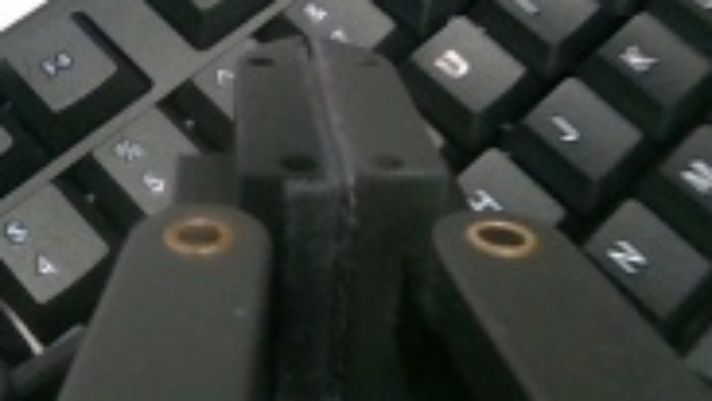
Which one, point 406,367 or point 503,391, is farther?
point 406,367

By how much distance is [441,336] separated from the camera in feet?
0.256

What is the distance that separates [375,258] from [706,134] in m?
0.071

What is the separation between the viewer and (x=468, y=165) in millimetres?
129

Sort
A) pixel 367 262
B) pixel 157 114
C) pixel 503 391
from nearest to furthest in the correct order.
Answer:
1. pixel 503 391
2. pixel 367 262
3. pixel 157 114

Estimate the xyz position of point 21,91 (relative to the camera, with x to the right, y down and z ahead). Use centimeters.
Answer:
(-5.0, -1.6, 12.1)

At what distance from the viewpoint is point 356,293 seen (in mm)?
88

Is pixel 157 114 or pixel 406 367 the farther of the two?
pixel 157 114

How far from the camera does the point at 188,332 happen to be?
2.57 inches

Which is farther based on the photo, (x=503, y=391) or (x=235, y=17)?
(x=235, y=17)

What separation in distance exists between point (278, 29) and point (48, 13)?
1.44 inches

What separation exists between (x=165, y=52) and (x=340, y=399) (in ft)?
0.212

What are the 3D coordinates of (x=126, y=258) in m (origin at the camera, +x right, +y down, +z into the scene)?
(-0.021, 0.005, 0.074)

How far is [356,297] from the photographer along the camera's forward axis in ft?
0.289

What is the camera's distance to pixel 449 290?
76 millimetres

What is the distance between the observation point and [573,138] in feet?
0.426

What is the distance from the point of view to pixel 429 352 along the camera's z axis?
3.32 inches

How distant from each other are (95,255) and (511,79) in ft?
0.222

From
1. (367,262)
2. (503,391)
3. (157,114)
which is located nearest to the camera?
(503,391)

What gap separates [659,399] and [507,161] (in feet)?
0.219

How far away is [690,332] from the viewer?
125mm

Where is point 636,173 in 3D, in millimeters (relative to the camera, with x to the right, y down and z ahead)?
(42, -4, 135)
